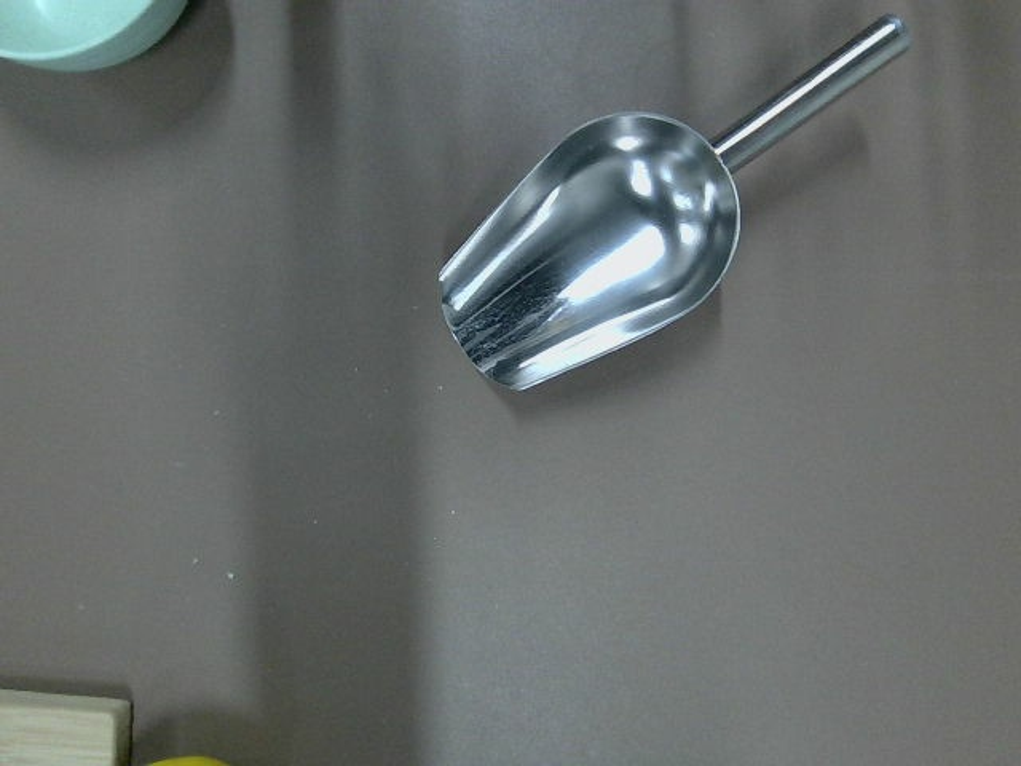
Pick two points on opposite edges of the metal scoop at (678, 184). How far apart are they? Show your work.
Actual size ≈ 8.1 cm
Endpoints: (611, 117), (738, 243)
Size in the image = √((738 - 611)² + (243 - 117)²) = 179 px
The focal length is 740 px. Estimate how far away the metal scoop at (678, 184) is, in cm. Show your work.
Depth = focal length · actual size / size in the image = 740 · 8.1 / 179 = 33.5 cm
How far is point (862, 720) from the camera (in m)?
0.364
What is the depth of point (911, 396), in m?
0.366
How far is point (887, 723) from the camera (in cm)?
36.4
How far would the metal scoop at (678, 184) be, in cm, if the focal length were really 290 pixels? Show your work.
Depth = focal length · actual size / size in the image = 290 · 8.1 / 179 = 13.1 cm
